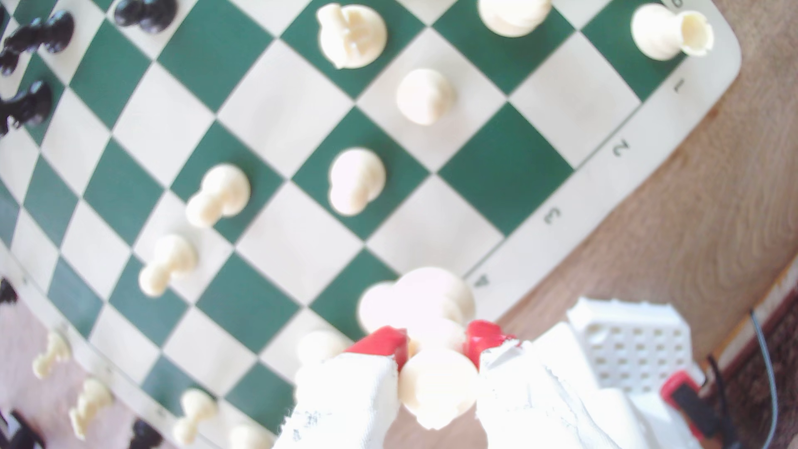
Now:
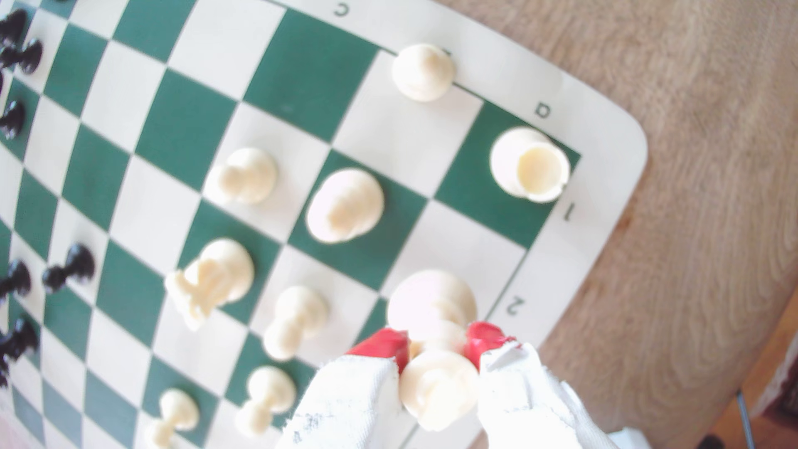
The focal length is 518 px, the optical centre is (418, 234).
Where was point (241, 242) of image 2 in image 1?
[382, 13]
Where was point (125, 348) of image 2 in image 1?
[181, 110]
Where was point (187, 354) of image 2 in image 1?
[265, 122]
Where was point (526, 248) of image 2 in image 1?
[641, 100]
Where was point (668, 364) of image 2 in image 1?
[714, 253]
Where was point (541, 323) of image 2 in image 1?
[636, 172]
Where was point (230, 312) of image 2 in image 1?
[341, 81]
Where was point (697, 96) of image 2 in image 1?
[777, 46]
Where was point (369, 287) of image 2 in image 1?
[501, 90]
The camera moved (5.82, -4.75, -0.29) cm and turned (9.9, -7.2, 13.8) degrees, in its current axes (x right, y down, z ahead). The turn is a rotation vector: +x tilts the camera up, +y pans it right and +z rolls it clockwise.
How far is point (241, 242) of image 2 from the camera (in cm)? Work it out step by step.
Match in image 1: (382, 13)
Lens distortion: too large to triangulate
Estimated depth ≈ 17.6 cm
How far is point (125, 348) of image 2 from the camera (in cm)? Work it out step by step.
Match in image 1: (181, 110)
Lens distortion: too large to triangulate
Estimated depth ≈ 18.9 cm
